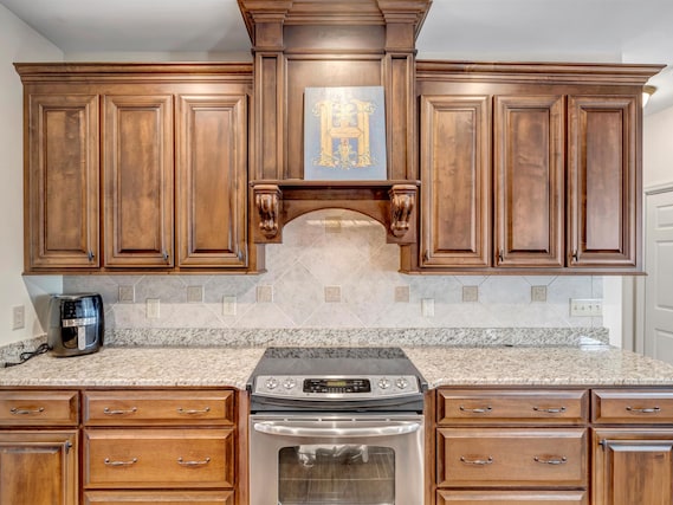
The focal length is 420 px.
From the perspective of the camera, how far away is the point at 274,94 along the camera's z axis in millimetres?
2067

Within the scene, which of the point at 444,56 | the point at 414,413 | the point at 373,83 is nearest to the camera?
the point at 414,413

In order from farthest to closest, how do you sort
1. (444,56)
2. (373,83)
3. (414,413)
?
(444,56), (373,83), (414,413)

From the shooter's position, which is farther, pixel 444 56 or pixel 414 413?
pixel 444 56

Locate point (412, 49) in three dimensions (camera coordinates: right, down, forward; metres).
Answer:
(0.37, -1.00, 2.07)

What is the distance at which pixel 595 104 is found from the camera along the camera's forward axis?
7.13ft

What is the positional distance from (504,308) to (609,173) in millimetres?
891

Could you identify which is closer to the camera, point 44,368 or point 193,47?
point 44,368

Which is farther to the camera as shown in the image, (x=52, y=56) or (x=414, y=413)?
(x=52, y=56)

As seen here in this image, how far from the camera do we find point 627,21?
2223 mm

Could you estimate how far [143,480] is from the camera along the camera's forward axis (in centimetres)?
178

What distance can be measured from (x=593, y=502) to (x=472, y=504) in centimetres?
52

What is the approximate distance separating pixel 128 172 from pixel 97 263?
19.2 inches

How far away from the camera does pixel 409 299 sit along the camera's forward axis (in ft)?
8.07

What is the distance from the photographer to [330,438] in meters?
1.73

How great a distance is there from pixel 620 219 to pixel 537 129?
24.6 inches

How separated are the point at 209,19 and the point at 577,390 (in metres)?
2.49

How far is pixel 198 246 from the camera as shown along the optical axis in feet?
7.01

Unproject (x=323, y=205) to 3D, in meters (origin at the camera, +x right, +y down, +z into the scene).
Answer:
(-0.07, -0.24, 2.12)

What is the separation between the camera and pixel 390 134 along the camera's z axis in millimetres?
2074

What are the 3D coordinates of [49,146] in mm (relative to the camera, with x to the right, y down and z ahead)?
(-1457, -539, 2122)

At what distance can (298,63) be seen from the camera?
2.10 metres

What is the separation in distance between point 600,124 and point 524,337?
1209mm
